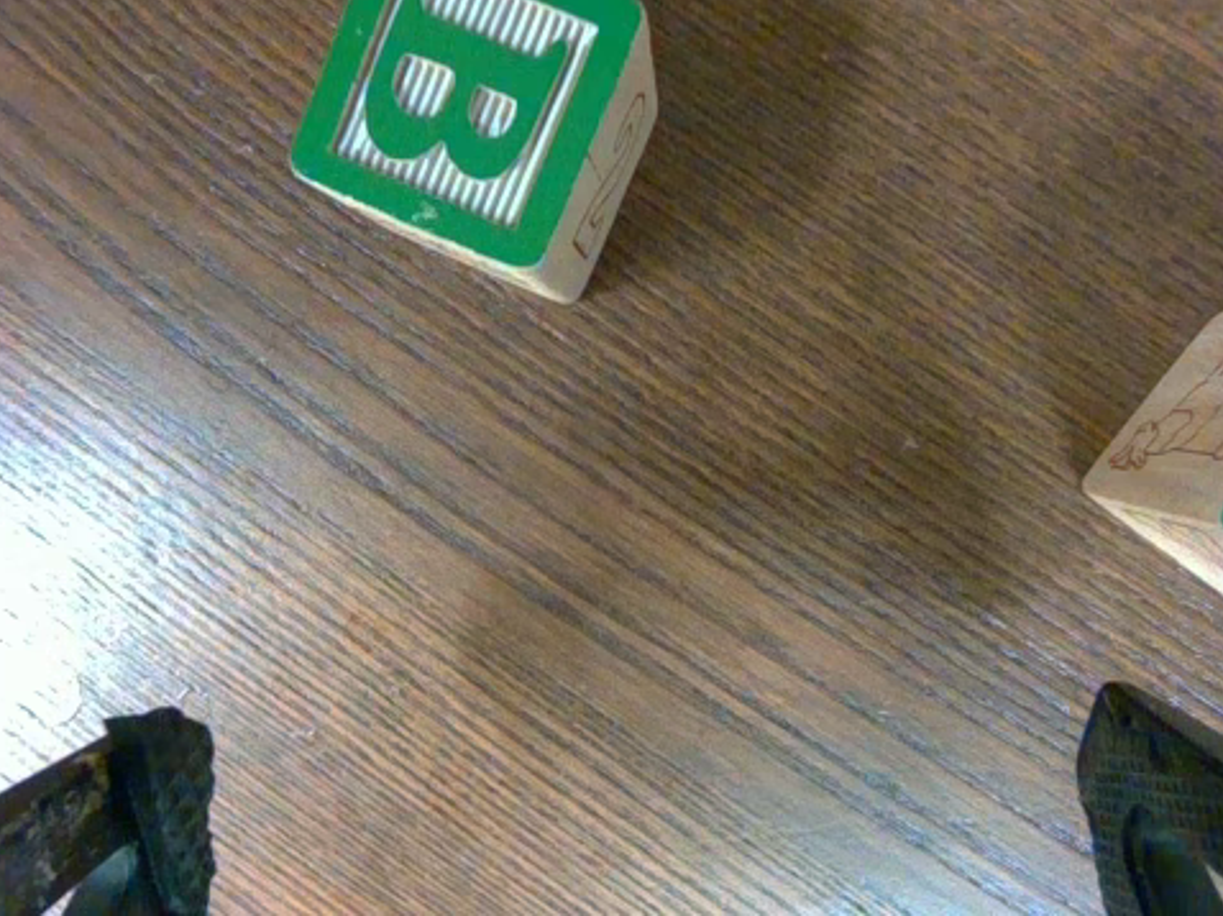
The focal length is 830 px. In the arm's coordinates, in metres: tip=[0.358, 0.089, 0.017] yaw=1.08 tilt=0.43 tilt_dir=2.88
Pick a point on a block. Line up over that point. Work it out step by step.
Block: pixel (484, 98)
Where the gripper would land: (633, 685)
Error right in the image ≈ -0.013 m
Error up in the image ≈ 0.071 m
Image right, in the arm's axes = (cos(yaw), sin(yaw)) = (cos(1.08), sin(1.08)) = (0.471, 0.882)
Image up, in the arm's axes = (-sin(yaw), cos(yaw)) = (-0.882, 0.471)
Move = error right × image right + error up × image up = -0.013 × (0.471, 0.882) + 0.071 × (-0.882, 0.471) = (-0.069, 0.022) m
Goal = tip + move = (0.358, 0.089) + (-0.069, 0.022) = (0.289, 0.111) m
Length of the move = √((-0.069)² + 0.022²) = 0.072 m
Lined up already (within 0.02 m)? 0.072 ≥ 0.02, so no
